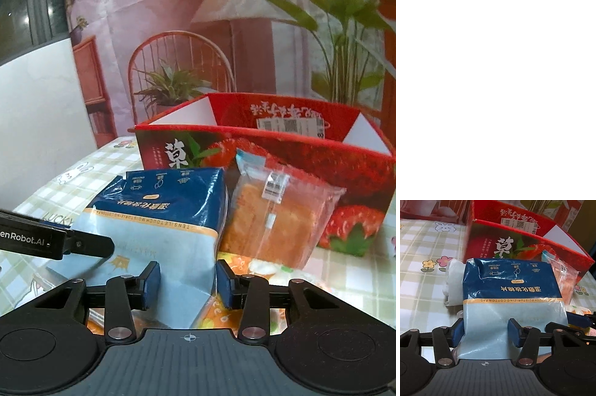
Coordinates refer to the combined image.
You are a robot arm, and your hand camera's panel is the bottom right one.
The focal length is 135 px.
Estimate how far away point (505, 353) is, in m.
0.126
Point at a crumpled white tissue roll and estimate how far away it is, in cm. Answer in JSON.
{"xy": [455, 284], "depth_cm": 18.2}
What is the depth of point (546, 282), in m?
0.167
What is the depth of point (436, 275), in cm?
25.2
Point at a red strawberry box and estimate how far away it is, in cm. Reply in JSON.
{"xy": [488, 242], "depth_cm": 21.2}
